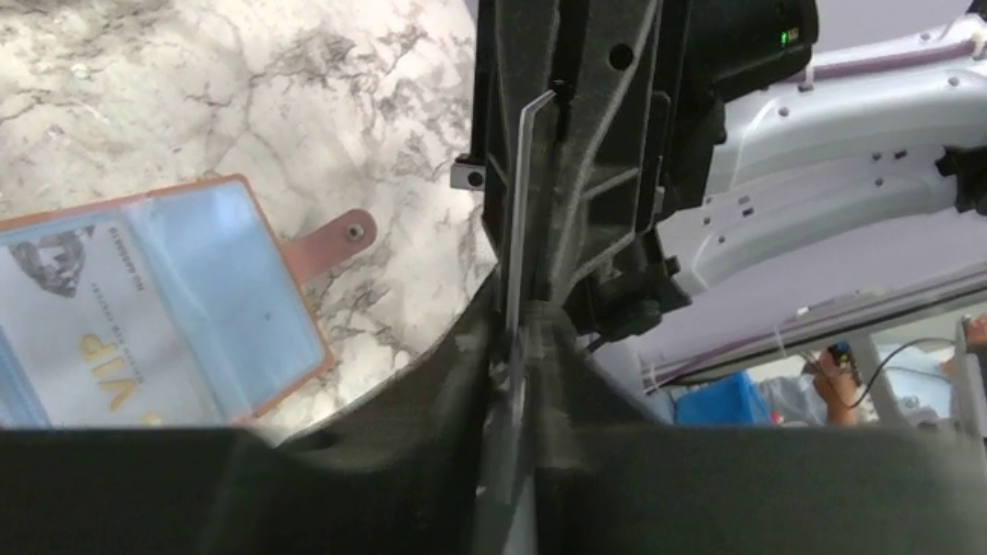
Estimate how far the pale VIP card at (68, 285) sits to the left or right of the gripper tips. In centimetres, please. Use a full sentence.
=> The left-right offset of the pale VIP card at (68, 285) with respect to the end effector is 15.1 cm left.
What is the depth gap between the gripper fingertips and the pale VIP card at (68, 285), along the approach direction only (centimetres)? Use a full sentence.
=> The along-axis distance from the fingertips to the pale VIP card at (68, 285) works out to 4.6 cm.
